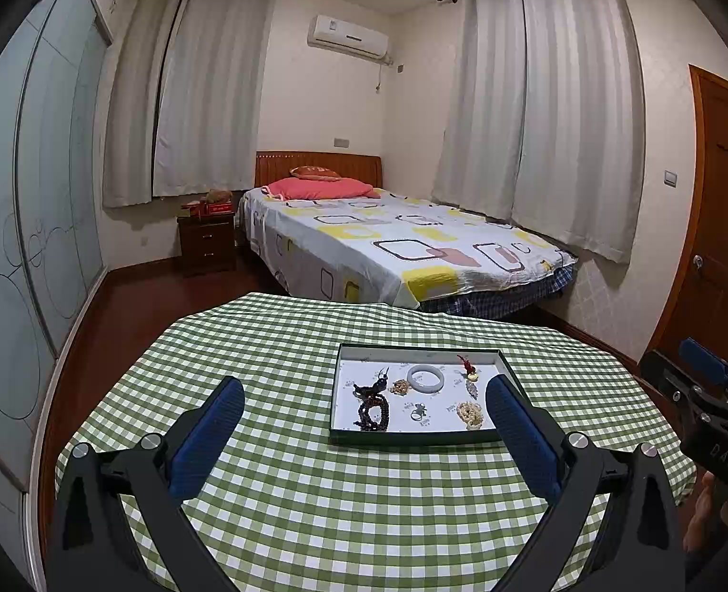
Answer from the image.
Point to the tablecloth, then give the depth in feet.
Answer: <367, 504>, 1 foot
